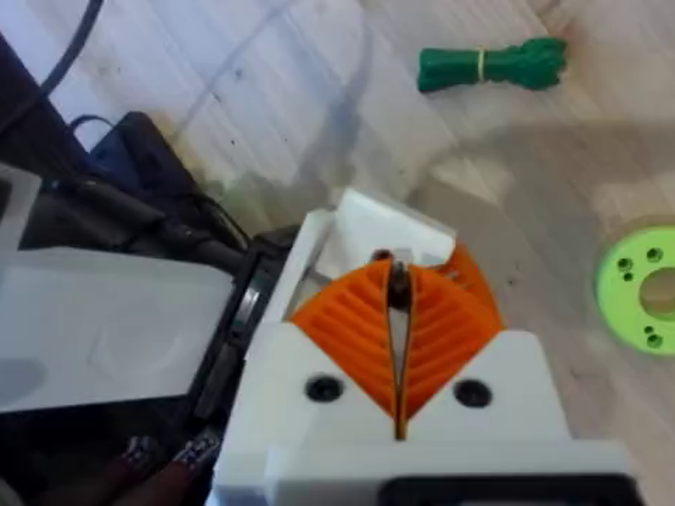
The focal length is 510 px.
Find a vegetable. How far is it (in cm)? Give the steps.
Pixel: (492, 65)
Endpoints: (417, 76), (565, 60)
Apparent span = √((565 − 417)² + (76 − 60)²) = 149 px
Physical span ≈ 9.6 cm
Depth = focal length × physical span ÷ apparent span = 510 × 9.6 ÷ 149 = 32.9 cm
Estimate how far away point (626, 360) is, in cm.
37.6
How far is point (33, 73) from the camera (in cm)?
45.5
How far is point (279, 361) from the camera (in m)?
0.126
